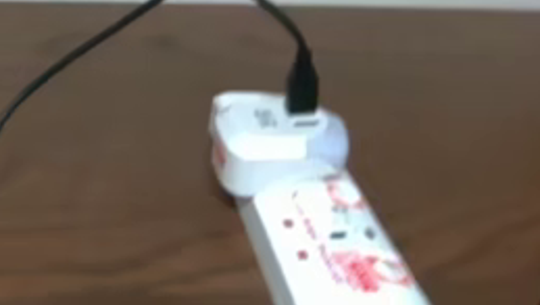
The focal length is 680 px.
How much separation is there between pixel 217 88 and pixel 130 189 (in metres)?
0.139

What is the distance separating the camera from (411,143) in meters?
0.477

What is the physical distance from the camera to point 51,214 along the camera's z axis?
1.193 feet

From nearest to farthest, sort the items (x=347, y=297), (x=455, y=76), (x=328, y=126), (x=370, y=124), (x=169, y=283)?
(x=347, y=297) < (x=169, y=283) < (x=328, y=126) < (x=370, y=124) < (x=455, y=76)

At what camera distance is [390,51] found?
59.9 cm

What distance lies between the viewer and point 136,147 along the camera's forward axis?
42.8 cm

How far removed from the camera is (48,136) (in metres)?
0.423

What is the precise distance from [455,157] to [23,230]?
282mm

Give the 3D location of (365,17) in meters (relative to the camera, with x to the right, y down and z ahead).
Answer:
(0.089, -0.129, 0.656)

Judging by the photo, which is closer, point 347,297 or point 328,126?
point 347,297

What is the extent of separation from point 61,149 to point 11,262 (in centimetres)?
10.2

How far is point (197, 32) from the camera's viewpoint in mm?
580

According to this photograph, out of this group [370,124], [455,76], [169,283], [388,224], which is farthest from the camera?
[455,76]

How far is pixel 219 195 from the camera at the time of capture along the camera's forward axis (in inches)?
15.73

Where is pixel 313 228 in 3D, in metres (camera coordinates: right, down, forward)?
(0.020, 0.037, 0.347)

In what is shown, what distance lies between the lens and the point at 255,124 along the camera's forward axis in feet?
1.164

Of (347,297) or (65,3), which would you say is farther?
(65,3)

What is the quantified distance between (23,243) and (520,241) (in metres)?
0.274

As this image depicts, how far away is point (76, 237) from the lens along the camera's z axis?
0.351m

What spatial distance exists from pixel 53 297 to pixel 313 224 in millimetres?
133

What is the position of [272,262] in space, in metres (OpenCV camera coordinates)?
(0.000, 0.052, 0.334)

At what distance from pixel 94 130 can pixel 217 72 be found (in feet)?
0.409

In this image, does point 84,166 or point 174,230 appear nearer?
point 174,230
